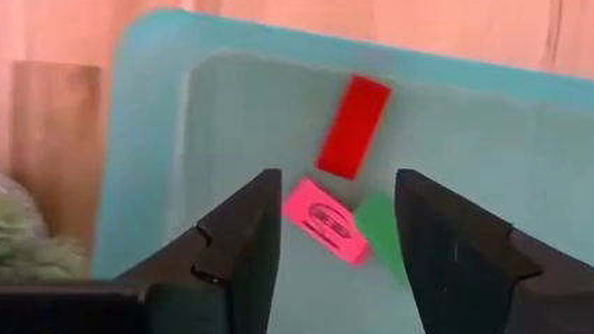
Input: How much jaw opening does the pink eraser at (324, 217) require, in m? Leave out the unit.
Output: 0.023
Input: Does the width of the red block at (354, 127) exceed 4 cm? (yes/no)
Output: No.
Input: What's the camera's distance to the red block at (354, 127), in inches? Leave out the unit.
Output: 8.8
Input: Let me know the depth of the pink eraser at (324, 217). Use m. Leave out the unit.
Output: 0.226
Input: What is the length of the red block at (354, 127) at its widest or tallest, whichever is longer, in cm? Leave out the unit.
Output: 5.0
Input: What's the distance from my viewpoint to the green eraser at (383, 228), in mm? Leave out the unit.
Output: 222
